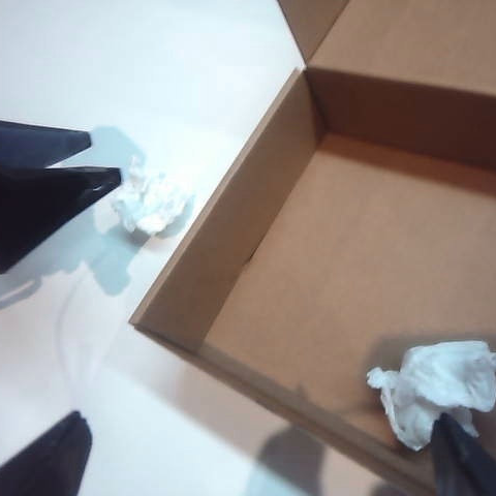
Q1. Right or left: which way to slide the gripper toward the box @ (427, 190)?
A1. Right.

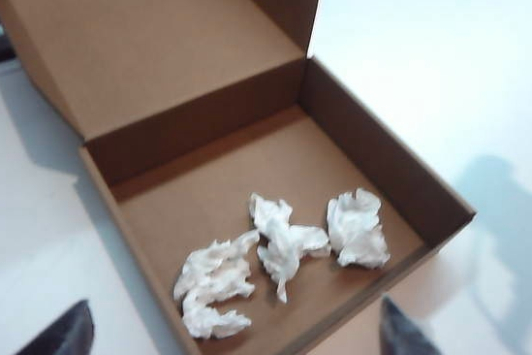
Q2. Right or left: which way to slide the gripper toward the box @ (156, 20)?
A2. Left.

